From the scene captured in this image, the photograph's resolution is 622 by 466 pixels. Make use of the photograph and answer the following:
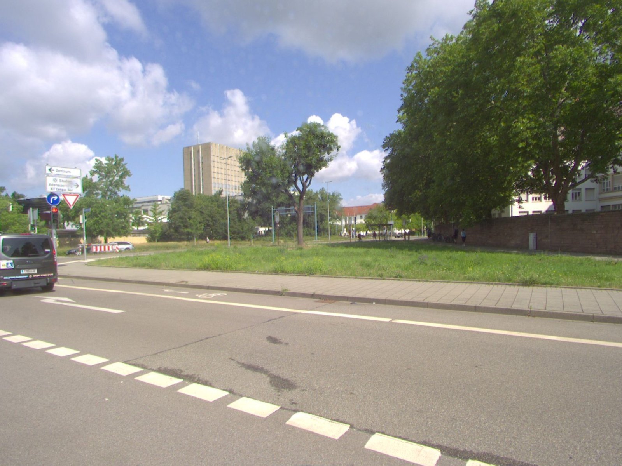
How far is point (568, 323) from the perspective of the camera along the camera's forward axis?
6978 mm

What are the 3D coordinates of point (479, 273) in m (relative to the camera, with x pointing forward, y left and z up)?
(11.69, -5.13, -1.20)

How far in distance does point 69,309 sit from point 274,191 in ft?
80.8

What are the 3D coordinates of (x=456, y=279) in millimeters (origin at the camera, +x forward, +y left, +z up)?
(11245, -4266, -1300)

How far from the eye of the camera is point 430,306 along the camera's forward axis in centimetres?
854

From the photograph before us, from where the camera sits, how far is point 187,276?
48.3 feet

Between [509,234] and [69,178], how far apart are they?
1181 inches

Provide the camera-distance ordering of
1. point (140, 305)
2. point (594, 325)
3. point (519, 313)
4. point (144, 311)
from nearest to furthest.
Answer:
1. point (594, 325)
2. point (519, 313)
3. point (144, 311)
4. point (140, 305)

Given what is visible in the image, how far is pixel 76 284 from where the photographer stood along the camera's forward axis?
1370 cm

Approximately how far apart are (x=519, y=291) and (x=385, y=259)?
31.7ft

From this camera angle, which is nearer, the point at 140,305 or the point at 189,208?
the point at 140,305

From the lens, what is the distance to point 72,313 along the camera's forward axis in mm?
8142

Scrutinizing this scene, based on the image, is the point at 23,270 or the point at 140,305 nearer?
the point at 140,305

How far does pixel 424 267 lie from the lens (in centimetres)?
1461

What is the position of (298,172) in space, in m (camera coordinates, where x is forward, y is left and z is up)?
(34.33, 1.15, 5.25)

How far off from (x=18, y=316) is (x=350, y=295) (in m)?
7.35

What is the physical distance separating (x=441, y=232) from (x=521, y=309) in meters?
47.1

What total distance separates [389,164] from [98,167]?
163ft

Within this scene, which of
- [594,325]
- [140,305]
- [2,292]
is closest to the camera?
[594,325]

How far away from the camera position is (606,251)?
20.5 m

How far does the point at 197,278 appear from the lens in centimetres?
1403

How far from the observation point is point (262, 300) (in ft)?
32.2

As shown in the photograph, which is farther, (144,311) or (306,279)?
(306,279)
